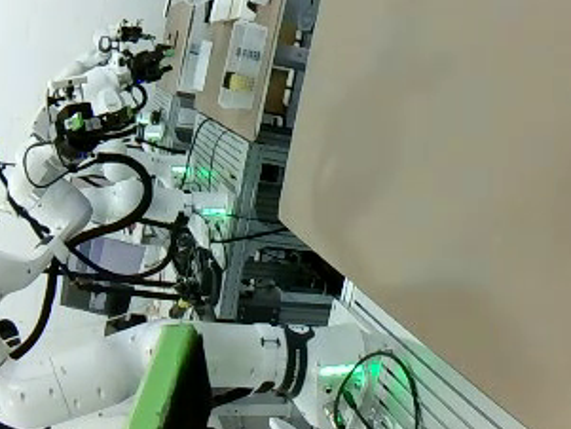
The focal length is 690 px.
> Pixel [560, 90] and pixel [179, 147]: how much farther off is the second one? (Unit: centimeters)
The gap is 325.8 cm.
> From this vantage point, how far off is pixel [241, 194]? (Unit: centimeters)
I'd estimate 222.9 cm.
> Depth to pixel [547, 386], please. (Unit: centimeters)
I'd say 57.4 cm.
